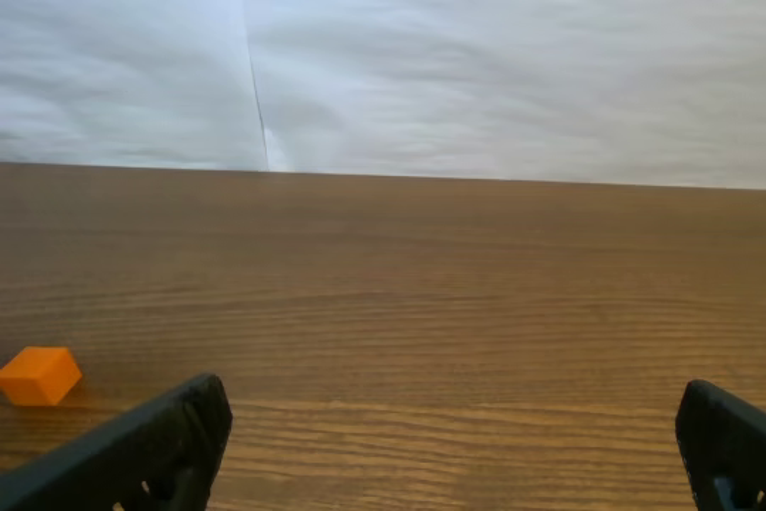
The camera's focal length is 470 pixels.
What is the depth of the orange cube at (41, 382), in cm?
30.3
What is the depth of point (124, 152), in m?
0.617
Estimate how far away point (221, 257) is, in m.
0.451
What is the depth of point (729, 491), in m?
0.085
